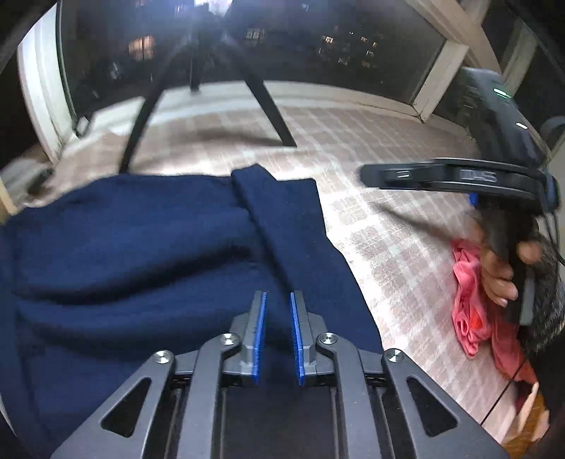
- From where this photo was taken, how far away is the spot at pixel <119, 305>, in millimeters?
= 110
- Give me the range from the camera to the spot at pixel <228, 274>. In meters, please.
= 0.146
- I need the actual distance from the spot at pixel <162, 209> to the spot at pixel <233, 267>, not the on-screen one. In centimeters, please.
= 7.5
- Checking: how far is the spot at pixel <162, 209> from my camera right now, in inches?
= 6.0
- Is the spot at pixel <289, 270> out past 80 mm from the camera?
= yes
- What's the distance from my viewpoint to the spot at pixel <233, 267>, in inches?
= 5.9
